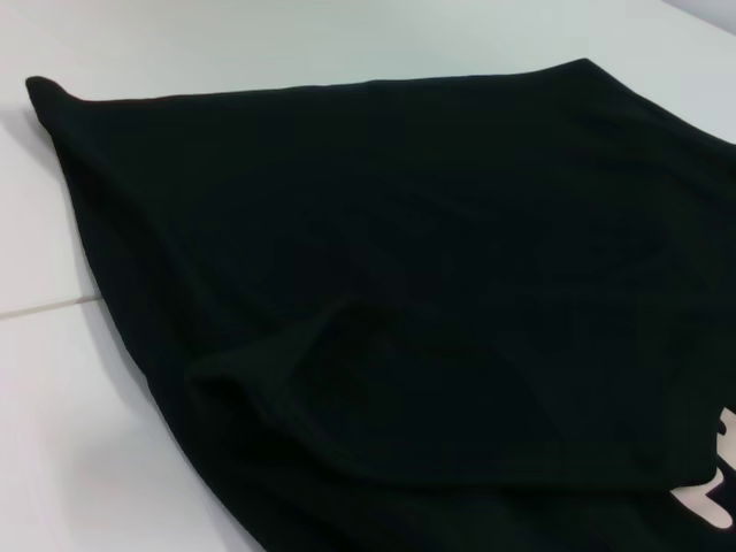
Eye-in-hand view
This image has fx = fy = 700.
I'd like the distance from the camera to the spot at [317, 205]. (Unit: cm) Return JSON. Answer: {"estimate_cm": 40.1}
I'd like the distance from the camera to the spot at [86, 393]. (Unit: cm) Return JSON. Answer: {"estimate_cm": 27.5}
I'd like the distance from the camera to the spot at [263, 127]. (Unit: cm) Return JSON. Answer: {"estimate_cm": 46.0}
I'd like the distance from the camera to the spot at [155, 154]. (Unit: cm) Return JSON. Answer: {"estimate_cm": 41.1}
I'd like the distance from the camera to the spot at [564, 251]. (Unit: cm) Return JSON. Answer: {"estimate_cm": 41.4}
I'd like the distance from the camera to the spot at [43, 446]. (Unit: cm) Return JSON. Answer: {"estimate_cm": 25.4}
